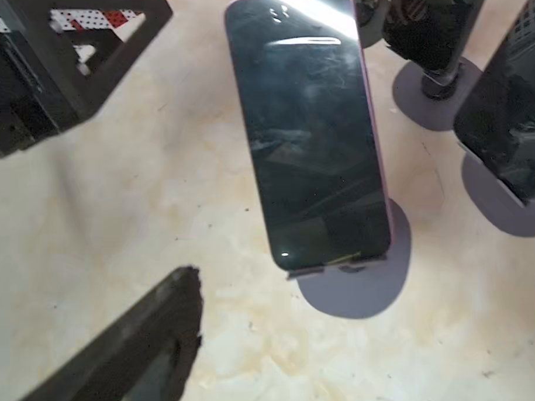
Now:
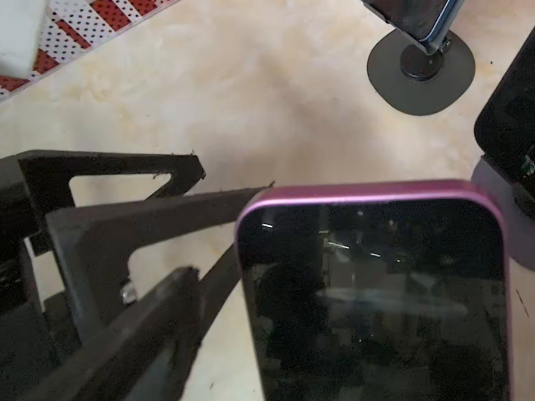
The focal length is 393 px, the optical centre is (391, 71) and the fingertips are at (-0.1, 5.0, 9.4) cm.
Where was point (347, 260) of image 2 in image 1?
[279, 21]
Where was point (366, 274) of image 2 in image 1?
[291, 30]
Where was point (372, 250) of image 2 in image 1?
[287, 18]
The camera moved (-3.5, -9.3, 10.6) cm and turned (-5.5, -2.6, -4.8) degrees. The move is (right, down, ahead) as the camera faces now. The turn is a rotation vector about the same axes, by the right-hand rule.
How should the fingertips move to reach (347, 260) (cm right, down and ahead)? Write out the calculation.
Match in image 1: (279, 21)
Lens distortion: small
Without the rotation = (279, 21) rotated by (5.5, 2.6, 4.8) degrees = (302, -26)
Disparity in y = -26 - 260 = -286 px
Pixels from centre = -26 - 71 = -97 px
Depth = (focal length * move down - pixels from centre * move ahead) / disparity = (393 * (-9.3) - (-97) * 10.6) / (-286) = (-3654.9 - (-1028.2)) / (-286) = -2626.7 / (-286) = 9.2 cm
Right of the camera ≈ -1.0 cm
Down from the camera ≈ 4.1 cm
From the fingertips = (right, down, depth) - fingertips = (-1.0, 4.1, 9.2) - (-0.1, 5.0, 9.4) = (-0.9, -0.9, -0.2) cm
Between the fingers? yes
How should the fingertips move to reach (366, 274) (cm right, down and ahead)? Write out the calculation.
Match in image 1: (291, 30)
Lens distortion: small
Without the rotation = (291, 30) rotated by (5.5, 2.6, 4.8) degrees = (314, -16)
Disparity in y = -16 - 274 = -290 px
Pixels from centre = -16 - 71 = -87 px
Depth = (focal length * move down - pixels from centre * move ahead) / disparity = (393 * (-9.3) - (-87) * 10.6) / (-290) = (-3654.9 - (-922.2)) / (-290) = -2732.7 / (-290) = 9.4 cm
Right of the camera ≈ -0.6 cm
Down from the camera ≈ 4.6 cm
From the fingertips = (right, down, depth) - fingertips = (-0.6, 4.6, 9.4) - (-0.1, 5.0, 9.4) = (-0.5, -0.4, 0.0) cm
Between the fingers? yes
